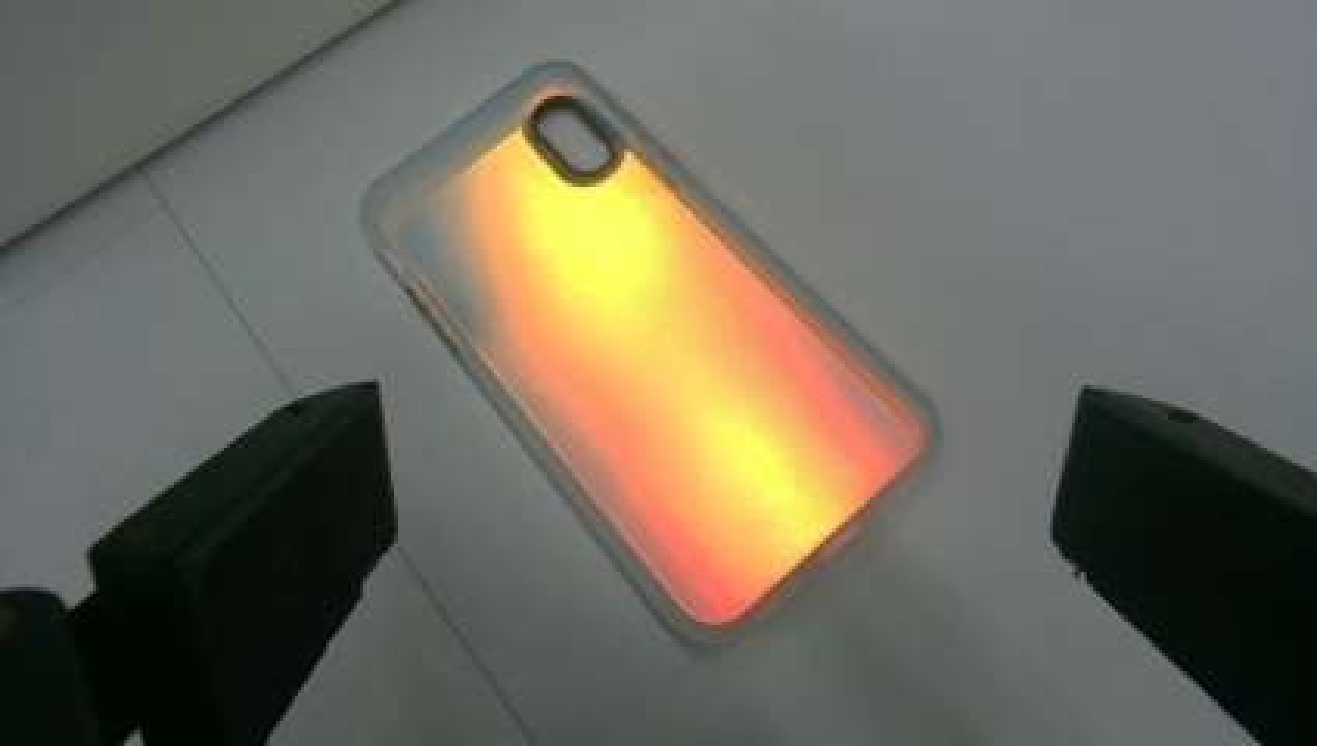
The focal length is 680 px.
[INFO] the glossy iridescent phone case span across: 7.7 cm
